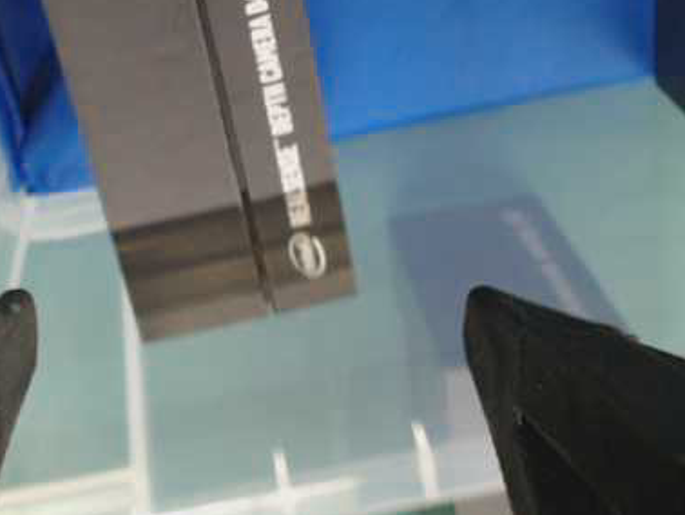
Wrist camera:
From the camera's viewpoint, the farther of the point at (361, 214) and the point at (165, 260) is the point at (361, 214).
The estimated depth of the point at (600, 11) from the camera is 35 cm.
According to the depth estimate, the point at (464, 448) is 25 cm from the camera.
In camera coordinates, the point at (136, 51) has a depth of 24 cm.
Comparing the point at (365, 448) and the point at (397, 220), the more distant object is the point at (397, 220).
